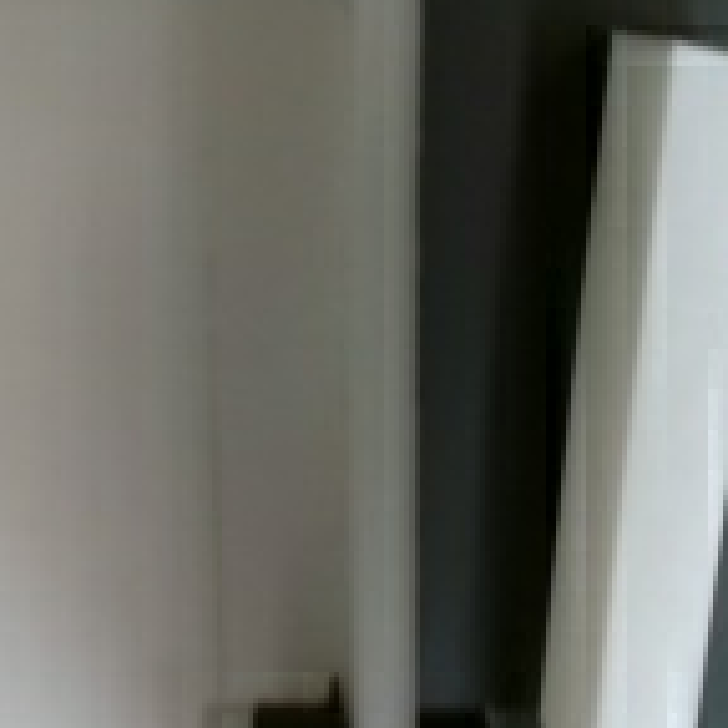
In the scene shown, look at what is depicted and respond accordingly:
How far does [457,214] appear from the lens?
0.591ft

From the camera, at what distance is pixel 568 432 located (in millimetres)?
189

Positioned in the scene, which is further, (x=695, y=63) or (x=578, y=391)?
(x=578, y=391)

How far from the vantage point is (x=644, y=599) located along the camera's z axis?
0.160 m

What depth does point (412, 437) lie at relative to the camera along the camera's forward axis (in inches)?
7.33

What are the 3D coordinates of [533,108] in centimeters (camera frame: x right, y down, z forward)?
(3.7, -3.2, 17.8)

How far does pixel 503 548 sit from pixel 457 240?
4.3 cm

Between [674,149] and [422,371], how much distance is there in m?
0.060

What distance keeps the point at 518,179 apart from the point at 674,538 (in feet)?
0.175

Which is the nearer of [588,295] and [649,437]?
[649,437]

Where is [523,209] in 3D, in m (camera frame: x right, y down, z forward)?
(0.036, -0.019, 0.181)

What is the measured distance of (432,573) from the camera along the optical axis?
192 millimetres

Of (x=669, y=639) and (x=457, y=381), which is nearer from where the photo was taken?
(x=669, y=639)

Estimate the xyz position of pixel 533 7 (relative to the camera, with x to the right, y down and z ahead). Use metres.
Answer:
(0.036, -0.043, 0.175)

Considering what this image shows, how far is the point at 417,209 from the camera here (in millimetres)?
179

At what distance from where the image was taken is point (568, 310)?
7.30 inches

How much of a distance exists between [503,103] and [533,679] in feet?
0.258

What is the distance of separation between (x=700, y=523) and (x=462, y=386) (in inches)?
2.03

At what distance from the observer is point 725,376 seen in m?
0.156

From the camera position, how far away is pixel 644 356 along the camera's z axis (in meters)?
0.155

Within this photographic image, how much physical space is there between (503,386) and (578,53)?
45mm
